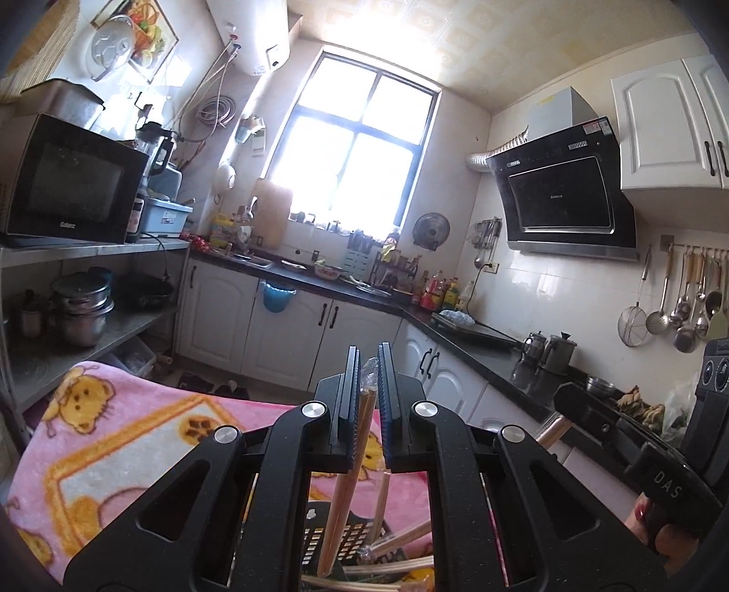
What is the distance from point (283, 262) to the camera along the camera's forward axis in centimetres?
184.1

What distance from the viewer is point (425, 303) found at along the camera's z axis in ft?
5.965

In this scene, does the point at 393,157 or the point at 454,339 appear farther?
the point at 393,157

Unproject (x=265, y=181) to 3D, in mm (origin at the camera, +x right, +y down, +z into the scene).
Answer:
(-698, -775, 1806)

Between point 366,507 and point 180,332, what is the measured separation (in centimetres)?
144.6

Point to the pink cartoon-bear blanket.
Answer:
(119, 456)

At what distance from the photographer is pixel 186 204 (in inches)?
45.15

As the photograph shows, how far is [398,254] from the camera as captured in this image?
6.635 feet

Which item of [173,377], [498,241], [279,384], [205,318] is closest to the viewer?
[173,377]

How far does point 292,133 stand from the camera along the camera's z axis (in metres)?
1.928

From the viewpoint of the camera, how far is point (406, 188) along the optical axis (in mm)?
2148

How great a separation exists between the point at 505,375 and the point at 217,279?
1.386 metres

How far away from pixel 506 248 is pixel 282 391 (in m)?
1.670

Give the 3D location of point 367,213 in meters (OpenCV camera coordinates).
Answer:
(0.032, -0.598, 2.123)

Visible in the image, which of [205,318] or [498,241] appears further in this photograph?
[498,241]

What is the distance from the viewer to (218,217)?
5.634ft

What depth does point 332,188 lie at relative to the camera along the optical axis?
2.048 metres

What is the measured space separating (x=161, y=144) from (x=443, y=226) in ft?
6.316
